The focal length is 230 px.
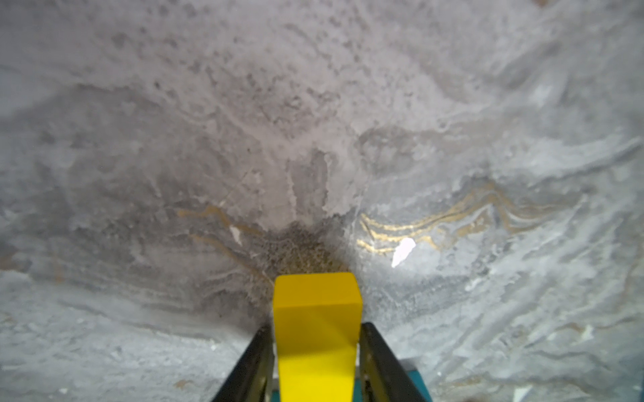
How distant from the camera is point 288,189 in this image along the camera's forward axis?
73 millimetres

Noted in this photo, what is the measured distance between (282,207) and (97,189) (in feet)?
0.181

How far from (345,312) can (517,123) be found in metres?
0.079

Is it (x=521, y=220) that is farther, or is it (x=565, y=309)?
(x=565, y=309)

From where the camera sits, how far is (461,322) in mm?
105

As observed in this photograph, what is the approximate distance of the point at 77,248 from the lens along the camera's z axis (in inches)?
2.93

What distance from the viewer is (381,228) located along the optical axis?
0.082 meters

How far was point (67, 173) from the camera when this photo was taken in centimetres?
6.5

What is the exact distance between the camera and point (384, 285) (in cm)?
9.2

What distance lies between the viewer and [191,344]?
0.313ft

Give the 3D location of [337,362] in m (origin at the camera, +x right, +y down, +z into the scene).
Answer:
(0.008, 0.053, 0.081)

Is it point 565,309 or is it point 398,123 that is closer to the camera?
point 398,123

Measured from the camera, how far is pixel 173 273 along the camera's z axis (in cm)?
8.1

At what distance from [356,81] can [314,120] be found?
0.015m

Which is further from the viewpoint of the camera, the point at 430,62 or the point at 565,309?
the point at 565,309

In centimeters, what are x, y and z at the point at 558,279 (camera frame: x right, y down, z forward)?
(10.8, 3.1, 10.0)

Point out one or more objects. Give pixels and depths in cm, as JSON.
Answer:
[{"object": "grey marble table", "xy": [313, 138], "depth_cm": 6.8}, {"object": "yellow block", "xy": [315, 303], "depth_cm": 7.2}]

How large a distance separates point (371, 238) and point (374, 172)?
0.024 m
